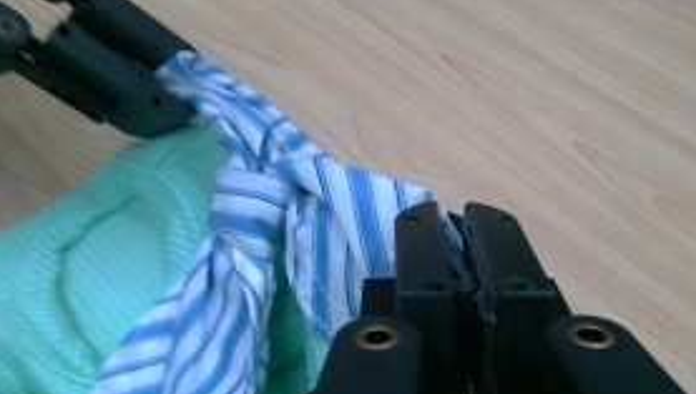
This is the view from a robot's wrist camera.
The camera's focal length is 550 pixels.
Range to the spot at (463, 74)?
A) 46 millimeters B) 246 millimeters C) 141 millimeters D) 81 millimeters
B
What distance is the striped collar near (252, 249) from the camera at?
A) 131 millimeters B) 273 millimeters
A
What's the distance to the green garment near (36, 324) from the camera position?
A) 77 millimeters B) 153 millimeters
B
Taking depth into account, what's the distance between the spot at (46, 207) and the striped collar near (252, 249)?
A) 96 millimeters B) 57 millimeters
A
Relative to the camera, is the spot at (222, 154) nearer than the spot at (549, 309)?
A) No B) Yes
A
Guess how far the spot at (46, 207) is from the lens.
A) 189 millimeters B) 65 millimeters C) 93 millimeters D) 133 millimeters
A
